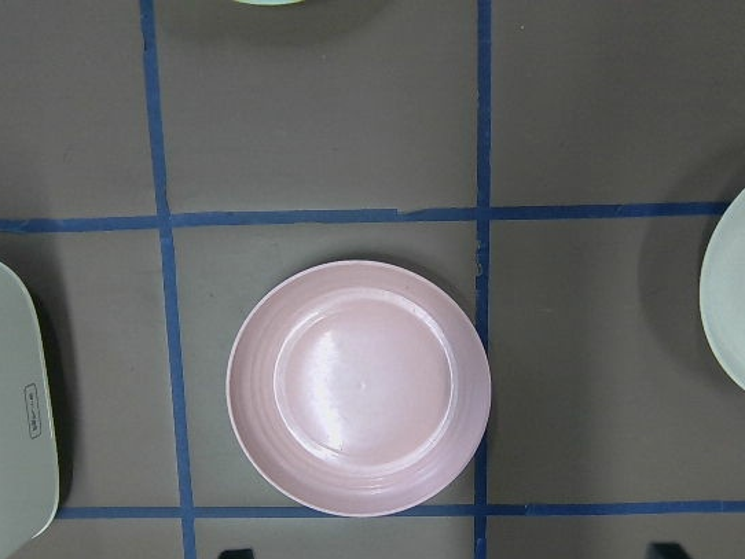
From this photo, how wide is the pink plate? 0.201 m
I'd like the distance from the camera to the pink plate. 0.509 m
